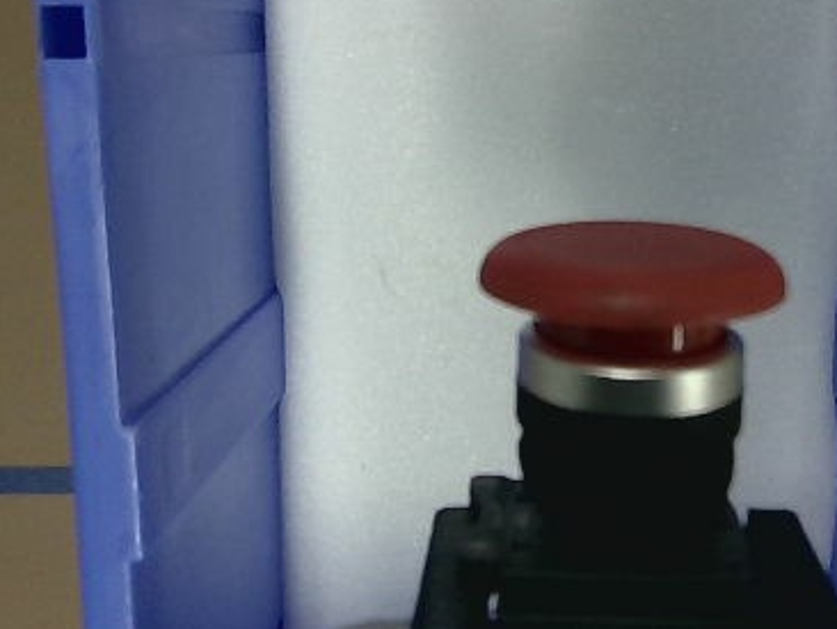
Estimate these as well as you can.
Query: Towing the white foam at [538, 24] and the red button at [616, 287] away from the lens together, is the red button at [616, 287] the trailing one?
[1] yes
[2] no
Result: 1
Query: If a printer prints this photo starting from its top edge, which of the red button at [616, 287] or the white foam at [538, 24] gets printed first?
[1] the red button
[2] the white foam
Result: 2
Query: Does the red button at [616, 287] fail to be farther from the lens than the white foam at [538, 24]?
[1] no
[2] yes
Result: 2
